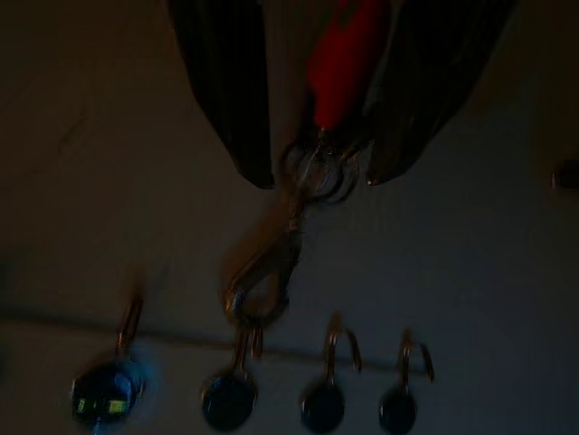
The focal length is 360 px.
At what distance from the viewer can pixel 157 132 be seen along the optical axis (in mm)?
111

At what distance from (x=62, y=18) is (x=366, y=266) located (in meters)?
0.129

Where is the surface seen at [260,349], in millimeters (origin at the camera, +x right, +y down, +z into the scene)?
(-11, 45, 129)

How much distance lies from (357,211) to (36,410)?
0.121m

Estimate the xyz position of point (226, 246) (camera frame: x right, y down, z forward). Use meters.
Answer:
(-0.022, 0.007, 0.122)

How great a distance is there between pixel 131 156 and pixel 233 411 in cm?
9.0

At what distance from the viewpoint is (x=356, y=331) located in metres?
0.146

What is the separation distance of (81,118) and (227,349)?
8.6 cm

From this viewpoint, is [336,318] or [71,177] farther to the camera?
[336,318]

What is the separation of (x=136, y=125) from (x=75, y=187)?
25mm

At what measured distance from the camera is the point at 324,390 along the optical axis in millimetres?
138

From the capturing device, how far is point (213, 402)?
0.393 ft

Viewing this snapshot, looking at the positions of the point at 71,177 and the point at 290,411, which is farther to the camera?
the point at 290,411

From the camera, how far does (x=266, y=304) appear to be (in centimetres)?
12.9

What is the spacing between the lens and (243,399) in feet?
0.405

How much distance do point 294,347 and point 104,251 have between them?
0.243 ft

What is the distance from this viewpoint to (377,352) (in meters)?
0.150

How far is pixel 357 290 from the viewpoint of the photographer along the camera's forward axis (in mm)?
145

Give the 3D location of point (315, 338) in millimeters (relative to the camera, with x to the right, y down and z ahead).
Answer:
(9, 44, 138)

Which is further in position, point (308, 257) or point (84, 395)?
point (308, 257)

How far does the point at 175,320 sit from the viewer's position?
0.385ft
